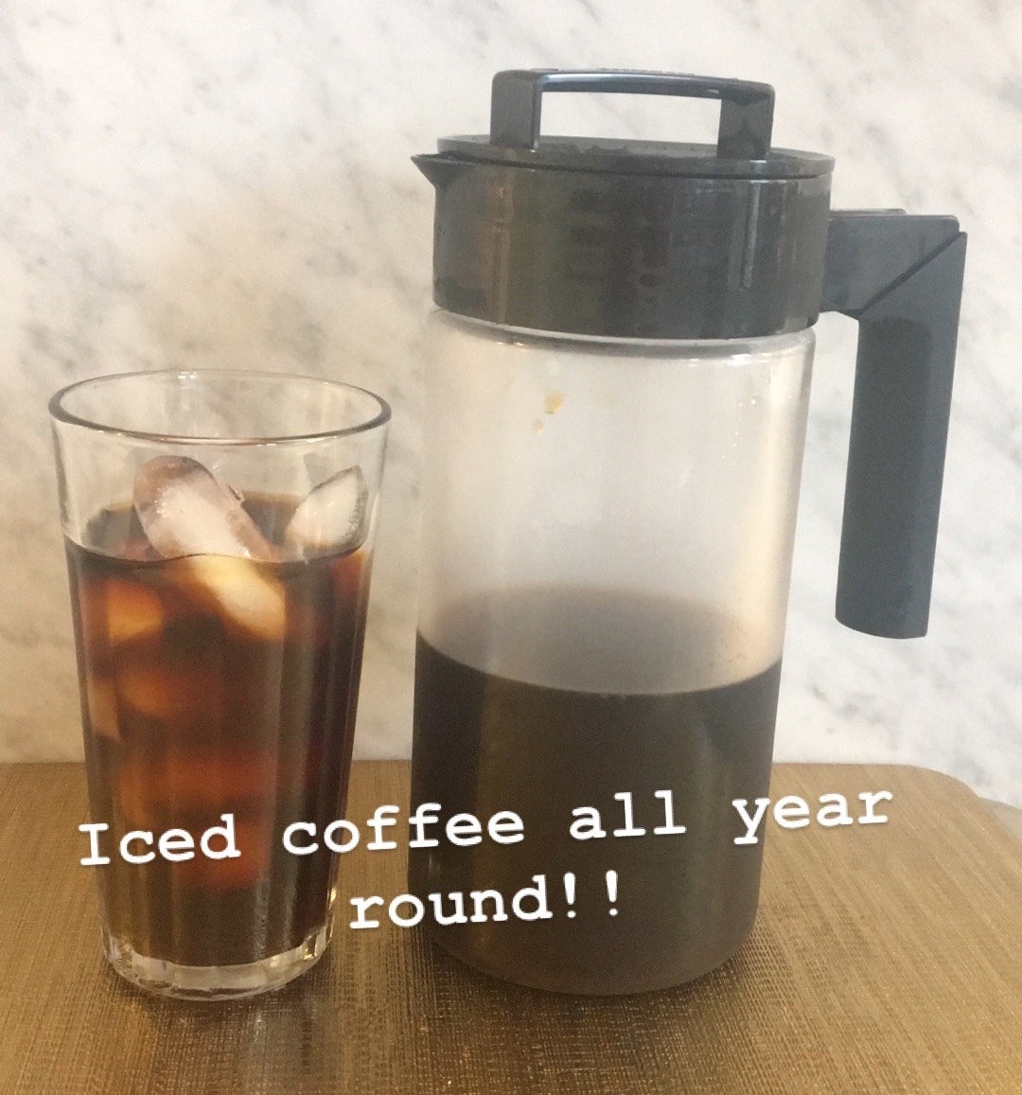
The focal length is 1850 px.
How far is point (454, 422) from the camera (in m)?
0.473
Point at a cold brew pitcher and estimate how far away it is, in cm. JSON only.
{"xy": [646, 511], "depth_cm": 46.6}
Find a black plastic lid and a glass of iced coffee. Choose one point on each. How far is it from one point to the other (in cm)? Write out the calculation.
Black plastic lid: at (629, 218), depth ≈ 41.9 cm
Glass of iced coffee: at (217, 660), depth ≈ 44.1 cm
Gap in the image plane ≈ 14.0 cm
Depth gap = 44.1 - 41.9 = 2.2 cm
Total distance = √(gap in the image plane² + depth gap²) = √(14.0² + 2.2²) = 14.2 cm
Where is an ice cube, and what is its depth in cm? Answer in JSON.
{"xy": [194, 513], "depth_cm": 43.7}
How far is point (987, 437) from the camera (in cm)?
57.2
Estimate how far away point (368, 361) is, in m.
0.550
